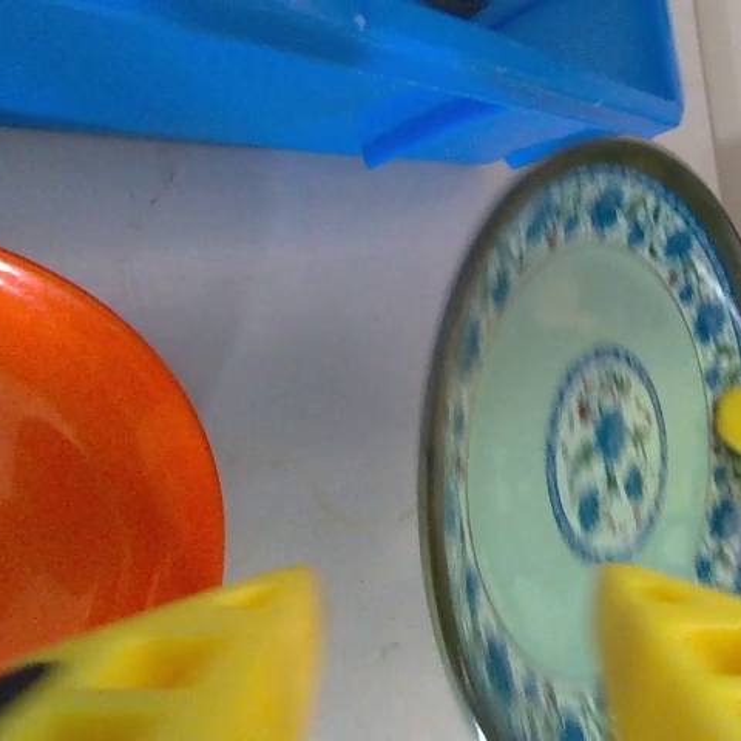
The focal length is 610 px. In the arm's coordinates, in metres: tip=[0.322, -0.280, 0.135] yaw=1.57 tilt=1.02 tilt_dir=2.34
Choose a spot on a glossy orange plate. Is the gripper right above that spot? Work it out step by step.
Glossy orange plate: pixel (85, 494)
Spot straight below the gripper: (444, 594)
Gap right in the image ≈ -0.017 m
Gap up in the image ≈ 0.014 m
Image right, in the arm's axes = (cos(yaw), sin(yaw)) = (cos(1.57), sin(1.57)) = (0.001, 1.000)
Image up, in the arm's axes = (-sin(yaw), cos(yaw)) = (-1.000, 0.001)
Move = gap right × image right + gap up × image up = -0.017 × (0.001, 1.000) + 0.014 × (-1.000, 0.001) = (-0.014, -0.017) m
Target = tip + move = (0.322, -0.280) + (-0.014, -0.017) = (0.308, -0.297) m
Distance to move = √((-0.014)² + (-0.017)²) = 0.022 m
Lined up (within 0.02 m)? 0.022 ≥ 0.02, so no
